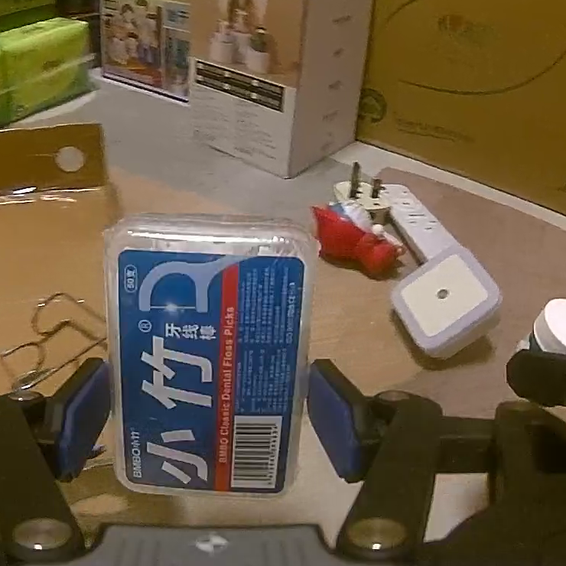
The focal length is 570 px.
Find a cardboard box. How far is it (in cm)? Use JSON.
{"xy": [278, 38], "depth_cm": 47.9}
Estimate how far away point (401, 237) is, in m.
0.472
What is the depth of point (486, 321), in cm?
32.8
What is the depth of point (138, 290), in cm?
14.5
